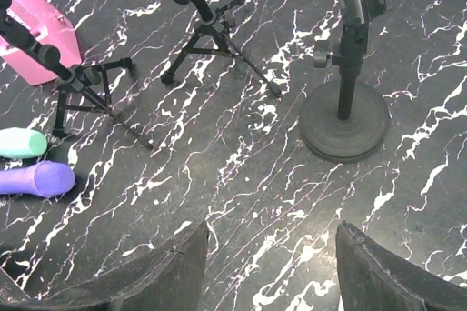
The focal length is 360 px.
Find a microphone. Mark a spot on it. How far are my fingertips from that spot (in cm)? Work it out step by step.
Where the fingertips would meet: pixel (270, 229), depth ≈ 14.9 cm
Microphone: pixel (14, 144), depth ≈ 49.6 cm
Forward = object depth - fingertip depth = 49.6 - 14.9 = 34.7 cm
Right of the fingertips ≈ -36.4 cm
Down from the fingertips ≈ -7.3 cm
Straight-line distance = √(forward² + right² + down²) = √(34.7² + (-36.4)² + (-7.3)²) = 50.8 cm
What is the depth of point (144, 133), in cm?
51.3
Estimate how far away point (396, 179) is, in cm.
43.3
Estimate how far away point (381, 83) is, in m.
0.476
